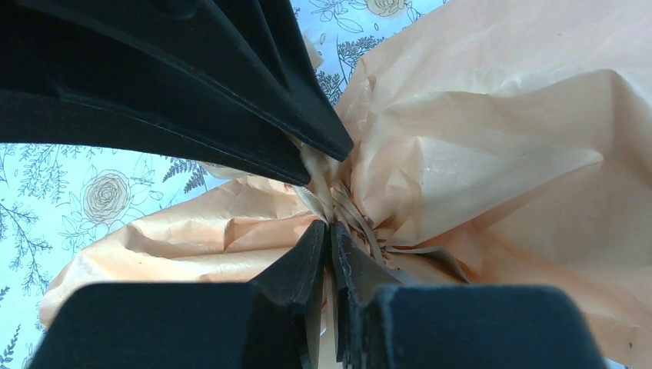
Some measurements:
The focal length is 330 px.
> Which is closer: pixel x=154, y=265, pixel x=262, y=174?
Pixel x=262, y=174, I think.
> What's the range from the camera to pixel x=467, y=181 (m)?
The depth is 0.126 meters.
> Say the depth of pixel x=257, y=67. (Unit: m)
It's about 0.084 meters away.
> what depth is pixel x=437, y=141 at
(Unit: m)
0.128 meters or so.
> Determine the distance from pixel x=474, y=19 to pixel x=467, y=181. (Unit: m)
0.059 meters or so.
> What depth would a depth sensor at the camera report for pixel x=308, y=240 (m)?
Close to 0.117 meters.
